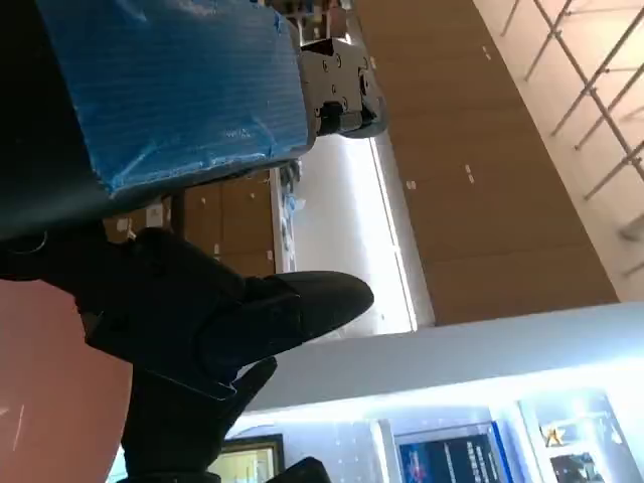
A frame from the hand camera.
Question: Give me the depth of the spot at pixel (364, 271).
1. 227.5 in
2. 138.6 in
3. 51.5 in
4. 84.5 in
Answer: 4.

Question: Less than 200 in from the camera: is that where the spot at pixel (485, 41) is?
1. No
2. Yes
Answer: 2.

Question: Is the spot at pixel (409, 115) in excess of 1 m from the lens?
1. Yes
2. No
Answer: 1.

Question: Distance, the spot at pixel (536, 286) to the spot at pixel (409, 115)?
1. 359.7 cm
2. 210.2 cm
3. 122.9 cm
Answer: 3.

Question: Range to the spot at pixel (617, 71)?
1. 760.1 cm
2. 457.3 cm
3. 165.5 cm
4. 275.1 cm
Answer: 4.

